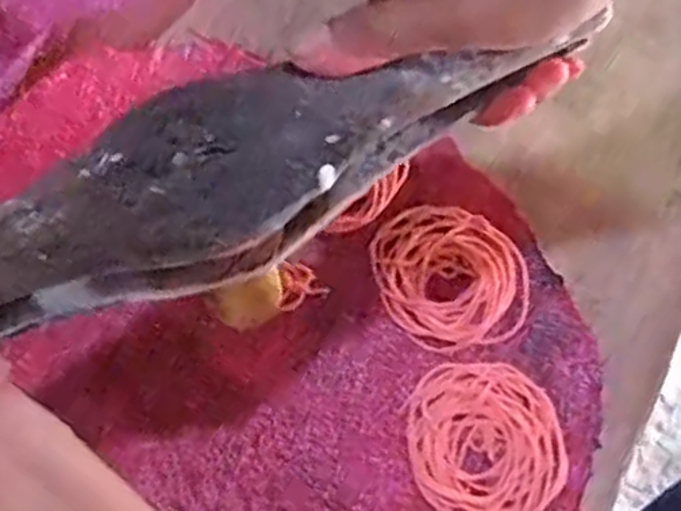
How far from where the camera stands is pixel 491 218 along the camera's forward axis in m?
0.454

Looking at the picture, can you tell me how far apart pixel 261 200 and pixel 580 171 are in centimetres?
24.4

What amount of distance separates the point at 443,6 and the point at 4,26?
25.8 cm

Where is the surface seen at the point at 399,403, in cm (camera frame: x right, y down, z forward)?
(2.9, 7.4, 42.0)

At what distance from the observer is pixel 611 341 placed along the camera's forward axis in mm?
432

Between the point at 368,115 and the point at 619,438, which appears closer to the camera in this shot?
the point at 368,115

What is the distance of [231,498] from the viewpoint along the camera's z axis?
1.299ft

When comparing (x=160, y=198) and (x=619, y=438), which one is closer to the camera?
(x=160, y=198)

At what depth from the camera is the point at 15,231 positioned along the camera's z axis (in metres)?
0.276

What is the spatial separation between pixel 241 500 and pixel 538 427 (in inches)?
5.79

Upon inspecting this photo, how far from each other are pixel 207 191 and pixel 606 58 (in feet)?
0.984

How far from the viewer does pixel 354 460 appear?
1.339ft

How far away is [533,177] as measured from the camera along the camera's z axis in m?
0.462

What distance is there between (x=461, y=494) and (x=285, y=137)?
20.5 centimetres

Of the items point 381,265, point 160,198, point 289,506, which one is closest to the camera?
point 160,198

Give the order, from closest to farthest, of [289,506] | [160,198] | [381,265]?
[160,198] < [289,506] < [381,265]

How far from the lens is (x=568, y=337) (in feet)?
1.421

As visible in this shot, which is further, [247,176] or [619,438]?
[619,438]

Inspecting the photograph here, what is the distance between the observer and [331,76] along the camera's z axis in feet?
0.950

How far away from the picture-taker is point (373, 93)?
291mm

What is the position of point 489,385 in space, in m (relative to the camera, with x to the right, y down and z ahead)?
(0.074, 0.065, 0.421)

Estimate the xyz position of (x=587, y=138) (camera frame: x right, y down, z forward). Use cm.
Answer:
(13.7, -6.5, 47.5)

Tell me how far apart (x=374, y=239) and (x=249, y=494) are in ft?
0.473
